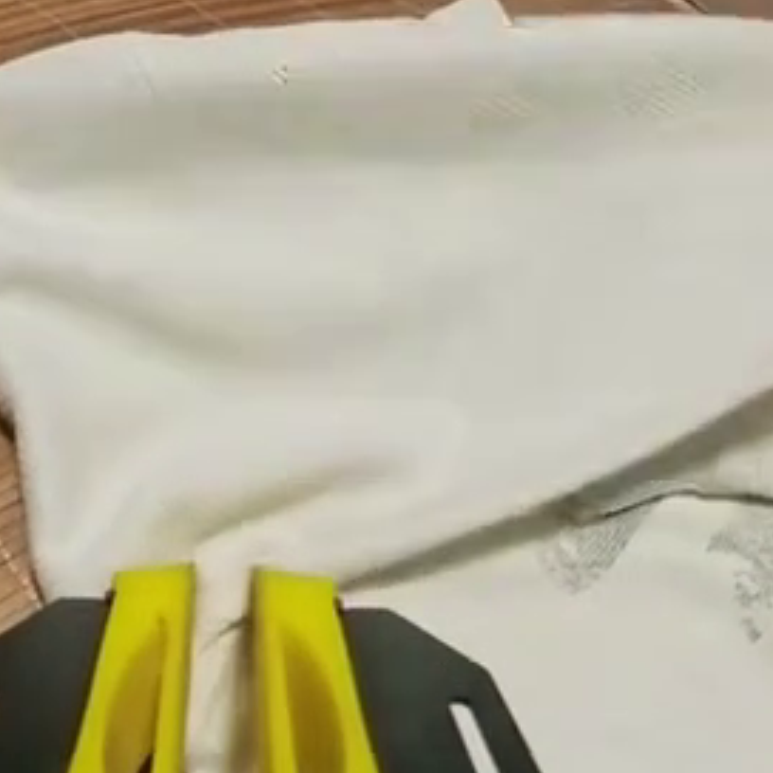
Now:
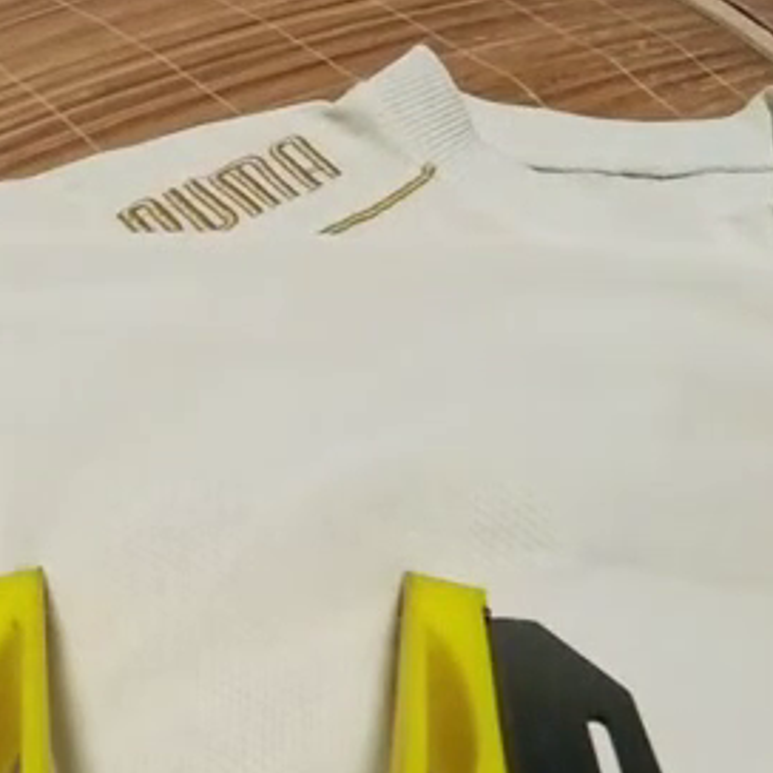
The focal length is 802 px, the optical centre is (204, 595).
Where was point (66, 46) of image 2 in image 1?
out of view
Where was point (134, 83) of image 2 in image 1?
out of view
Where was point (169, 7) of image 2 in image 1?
out of view
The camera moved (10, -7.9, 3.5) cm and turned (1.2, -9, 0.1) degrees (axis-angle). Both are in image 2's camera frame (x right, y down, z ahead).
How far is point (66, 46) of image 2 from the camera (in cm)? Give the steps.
Match in image 1: out of view, so can't triangulate
Depth by eye ~ 31.9 cm
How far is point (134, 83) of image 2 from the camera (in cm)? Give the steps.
Match in image 1: out of view, so can't triangulate
Depth by eye ~ 30.1 cm
